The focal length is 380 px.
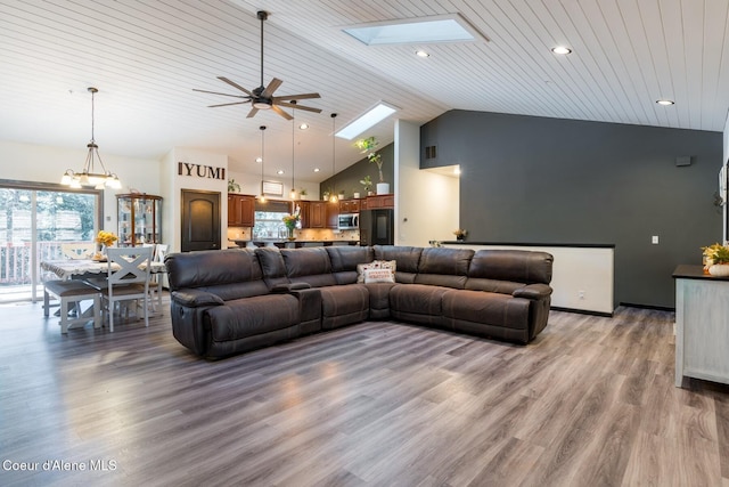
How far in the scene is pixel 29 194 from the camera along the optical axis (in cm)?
665

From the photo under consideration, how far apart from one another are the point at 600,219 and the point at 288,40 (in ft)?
18.4

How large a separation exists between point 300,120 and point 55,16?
3.88 m

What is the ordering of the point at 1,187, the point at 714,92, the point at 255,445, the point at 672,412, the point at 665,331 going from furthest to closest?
1. the point at 1,187
2. the point at 665,331
3. the point at 714,92
4. the point at 672,412
5. the point at 255,445

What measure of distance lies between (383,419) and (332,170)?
845 centimetres

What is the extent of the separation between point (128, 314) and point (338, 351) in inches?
137

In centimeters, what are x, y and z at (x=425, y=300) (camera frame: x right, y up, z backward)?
(78, -73, -489)

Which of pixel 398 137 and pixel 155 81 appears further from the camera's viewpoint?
pixel 398 137

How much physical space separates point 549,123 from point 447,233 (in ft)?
10.8

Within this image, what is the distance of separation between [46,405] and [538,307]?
14.4 feet

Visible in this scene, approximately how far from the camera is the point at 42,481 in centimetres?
186

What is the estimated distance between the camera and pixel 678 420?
2.52 metres

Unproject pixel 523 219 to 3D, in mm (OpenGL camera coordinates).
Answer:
(3007, 453, -7227)

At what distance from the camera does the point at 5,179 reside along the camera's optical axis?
6.37 meters

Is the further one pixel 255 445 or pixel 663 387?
pixel 663 387

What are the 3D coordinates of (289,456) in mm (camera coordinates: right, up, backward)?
(-406, -1158, -2076)

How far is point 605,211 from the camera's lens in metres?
6.36

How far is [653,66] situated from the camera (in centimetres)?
334

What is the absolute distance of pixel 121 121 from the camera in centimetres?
614

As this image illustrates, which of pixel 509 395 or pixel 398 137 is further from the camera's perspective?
pixel 398 137

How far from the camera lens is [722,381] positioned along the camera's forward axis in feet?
9.70

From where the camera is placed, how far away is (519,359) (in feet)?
12.2

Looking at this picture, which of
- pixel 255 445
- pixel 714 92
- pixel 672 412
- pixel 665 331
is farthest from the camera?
pixel 665 331
